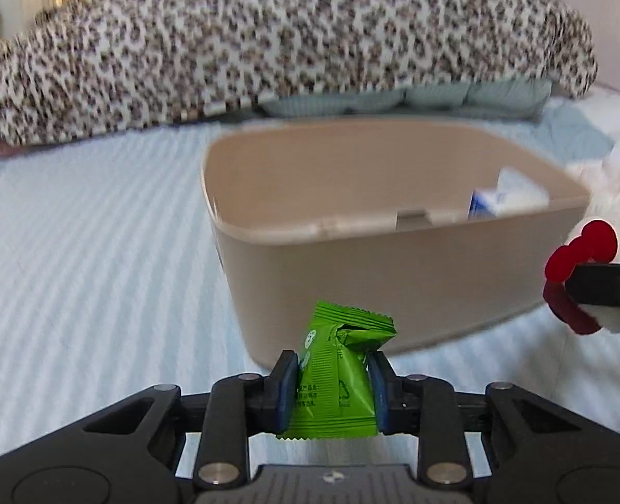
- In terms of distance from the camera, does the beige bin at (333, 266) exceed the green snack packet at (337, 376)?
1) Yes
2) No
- 1
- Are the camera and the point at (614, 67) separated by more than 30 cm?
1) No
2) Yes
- 2
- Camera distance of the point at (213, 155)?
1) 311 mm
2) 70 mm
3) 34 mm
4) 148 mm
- 1
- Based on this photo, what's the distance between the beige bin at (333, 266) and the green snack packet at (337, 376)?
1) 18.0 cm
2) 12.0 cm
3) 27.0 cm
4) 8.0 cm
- 4
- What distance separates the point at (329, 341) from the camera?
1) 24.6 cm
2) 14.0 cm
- 2
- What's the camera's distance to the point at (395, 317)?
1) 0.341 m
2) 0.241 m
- 2
